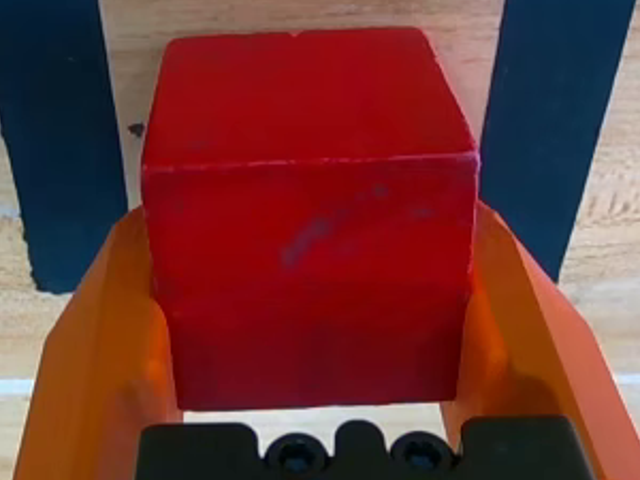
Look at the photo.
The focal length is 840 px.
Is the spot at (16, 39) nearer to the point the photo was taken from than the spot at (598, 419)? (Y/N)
N
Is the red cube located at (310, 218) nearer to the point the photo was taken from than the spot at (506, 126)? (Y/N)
Y
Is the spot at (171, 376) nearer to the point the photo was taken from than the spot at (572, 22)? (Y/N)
Y
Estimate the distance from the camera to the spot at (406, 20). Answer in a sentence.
It's 0.129 m away.
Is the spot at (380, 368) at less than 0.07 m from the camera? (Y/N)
N
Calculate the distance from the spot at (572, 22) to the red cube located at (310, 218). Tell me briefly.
Best guess: 0.058 m.
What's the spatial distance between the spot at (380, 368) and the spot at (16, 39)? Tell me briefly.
Close to 0.075 m.
